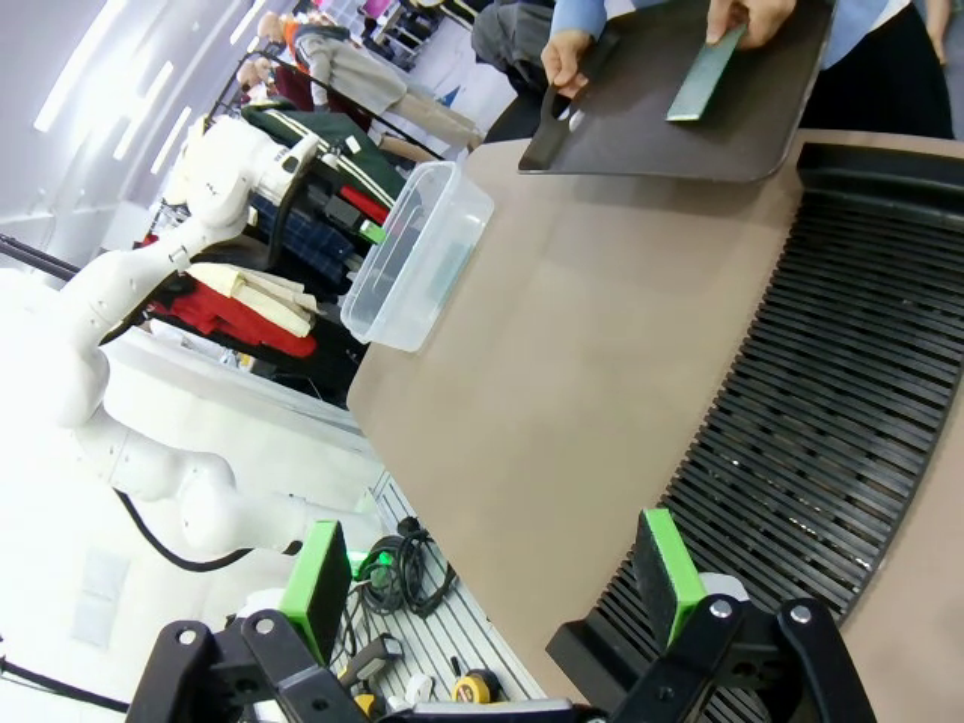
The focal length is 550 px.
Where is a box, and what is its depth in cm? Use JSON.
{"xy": [414, 256], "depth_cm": 81.6}
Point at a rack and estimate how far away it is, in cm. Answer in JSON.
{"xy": [844, 408], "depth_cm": 31.7}
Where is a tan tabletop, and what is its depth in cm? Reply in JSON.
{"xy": [603, 330], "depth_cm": 57.5}
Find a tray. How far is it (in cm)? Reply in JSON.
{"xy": [678, 136], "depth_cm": 47.8}
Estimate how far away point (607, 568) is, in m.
0.45
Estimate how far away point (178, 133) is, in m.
3.43
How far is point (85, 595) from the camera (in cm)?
155.8
